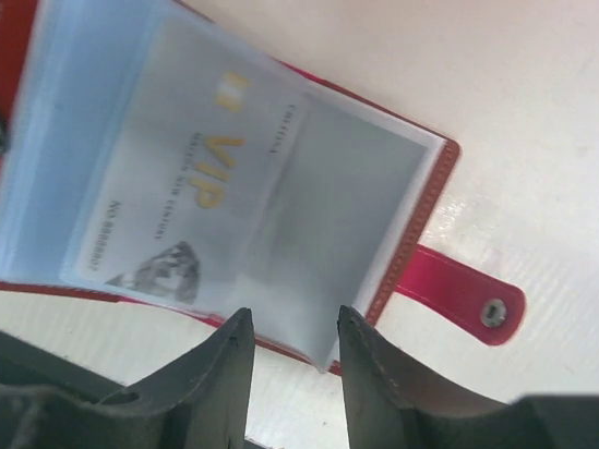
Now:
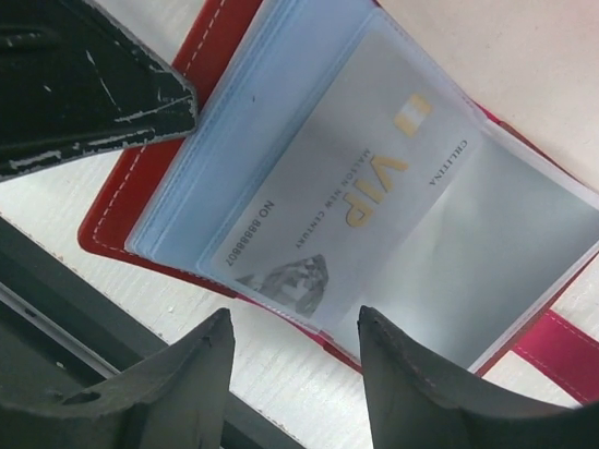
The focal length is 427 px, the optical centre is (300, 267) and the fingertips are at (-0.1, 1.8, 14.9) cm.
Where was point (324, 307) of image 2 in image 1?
[205, 291]
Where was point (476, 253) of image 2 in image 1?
[331, 210]
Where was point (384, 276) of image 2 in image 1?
[254, 253]
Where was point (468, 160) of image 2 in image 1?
[300, 122]
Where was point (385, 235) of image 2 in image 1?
[242, 210]
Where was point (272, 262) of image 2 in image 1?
[136, 258]
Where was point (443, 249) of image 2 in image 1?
[301, 213]
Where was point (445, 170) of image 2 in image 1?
[282, 136]
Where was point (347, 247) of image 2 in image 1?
[208, 229]
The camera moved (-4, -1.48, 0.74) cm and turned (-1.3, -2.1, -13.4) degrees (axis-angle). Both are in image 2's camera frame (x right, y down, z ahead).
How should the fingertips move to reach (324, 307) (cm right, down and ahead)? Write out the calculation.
In image 1: (205, 291)
Lens distortion: small
With the camera's turn undone = (205, 291) rotated by (1.3, 2.1, 13.4) degrees = (219, 261)
Shift in x = 219 - 324 = -105 px
Pixels from centre = 219 - 300 = -81 px
Depth = (focal length · move right - pixels from centre · move ahead) / shift = (427 · (-4) - (-81) · 0.74) / (-105) = (-1708 - (-59.94)) / (-105) = -1648.06 / (-105) = 15.7 cm
Right of the camera = (x - centre x) · depth / focal length = (324 - 300) · 15.7 / 427 = 0.9 cm
Down from the camera = (y - centre y) · depth / focal length = (307 - 267) · 15.7 / 427 = 1.5 cm
From the fingertips = (right, down, depth) - fingertips = (0.9, 1.5, 15.7) - (-0.1, 1.8, 14.9) = (1.0, -0.3, 0.8) cm
Between the fingers? maybe
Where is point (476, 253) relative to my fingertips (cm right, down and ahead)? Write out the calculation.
In image 1: (331, 210)
Lens distortion: small
With the camera's turn undone = (331, 210) rotated by (1.3, 2.1, 13.4) degrees = (360, 211)
Shift in x = 360 - 476 = -116 px
Pixels from centre = 360 - 300 = 60 px
Depth = (focal length · move right - pixels from centre · move ahead) / shift = (427 · (-4) - 60 · 0.74) / (-116) = (-1708 - 44.4) / (-116) = -1752.4 / (-116) = 15.1 cm
Right of the camera = (x - centre x) · depth / focal length = (476 - 300) · 15.1 / 427 = 6.2 cm
Down from the camera = (y - centre y) · depth / focal length = (253 - 267) · 15.1 / 427 = -0.5 cm
From the fingertips = (right, down, depth) - fingertips = (6.2, -0.5, 15.1) - (-0.1, 1.8, 14.9) = (6.3, -2.3, 0.2) cm
Between the fingers? no
